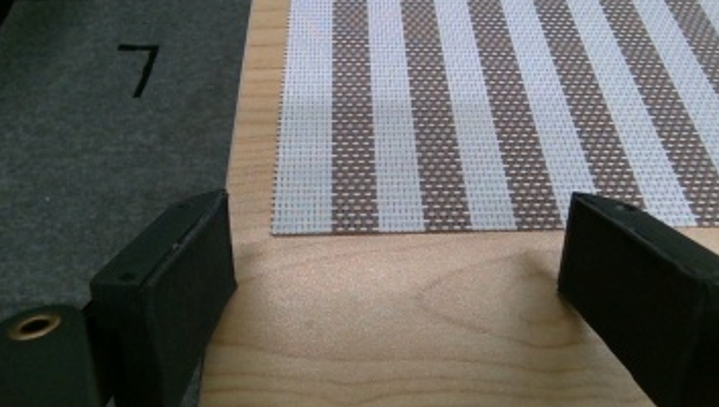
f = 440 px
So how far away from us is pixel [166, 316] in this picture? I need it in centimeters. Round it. 6 cm.
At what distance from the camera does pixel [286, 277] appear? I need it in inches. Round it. 4 in.
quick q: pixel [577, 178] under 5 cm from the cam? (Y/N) N.
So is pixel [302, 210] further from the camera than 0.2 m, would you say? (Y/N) N.
